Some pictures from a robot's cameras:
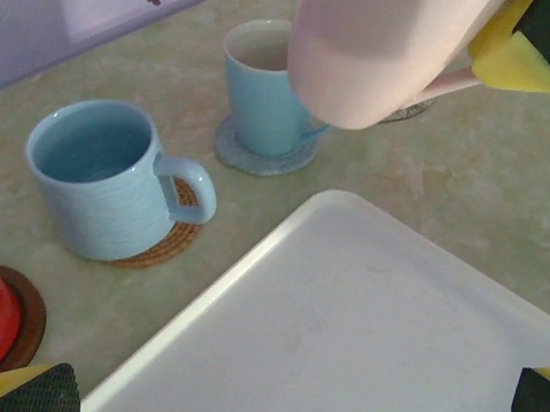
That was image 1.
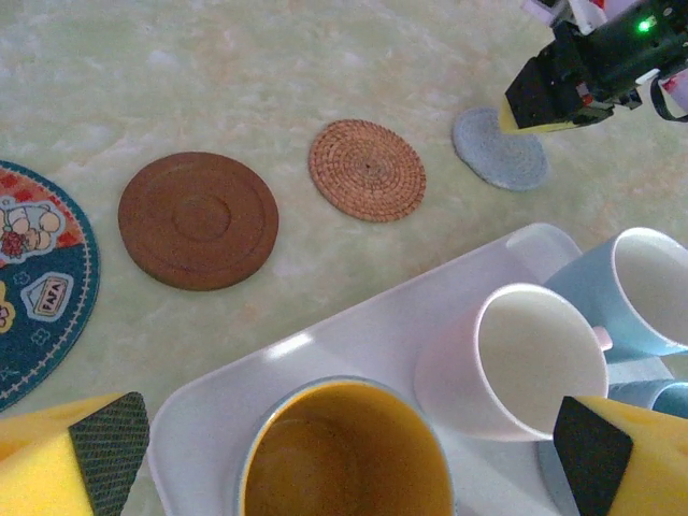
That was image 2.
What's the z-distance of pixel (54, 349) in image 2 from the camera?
0.245 meters

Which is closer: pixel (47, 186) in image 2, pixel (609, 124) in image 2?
Pixel (47, 186) in image 2

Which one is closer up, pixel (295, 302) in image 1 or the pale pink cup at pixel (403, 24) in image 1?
The pale pink cup at pixel (403, 24) in image 1

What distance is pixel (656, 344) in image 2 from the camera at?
0.250 meters

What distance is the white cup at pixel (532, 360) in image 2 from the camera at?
0.264 meters

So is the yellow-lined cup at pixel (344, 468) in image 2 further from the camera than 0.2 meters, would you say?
Yes

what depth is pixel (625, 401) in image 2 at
0.258 meters

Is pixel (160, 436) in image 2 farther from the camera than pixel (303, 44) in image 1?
Yes

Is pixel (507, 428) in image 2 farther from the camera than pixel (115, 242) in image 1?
No

